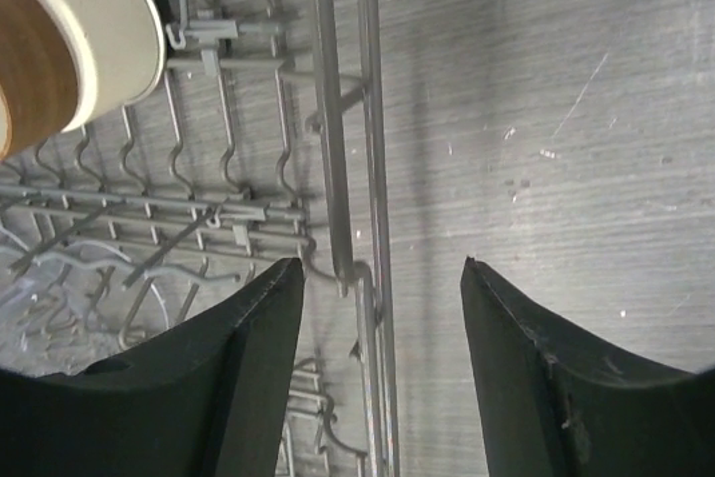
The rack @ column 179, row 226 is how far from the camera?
278 mm

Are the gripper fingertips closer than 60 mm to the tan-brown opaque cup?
no

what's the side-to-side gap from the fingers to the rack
left by 109 mm

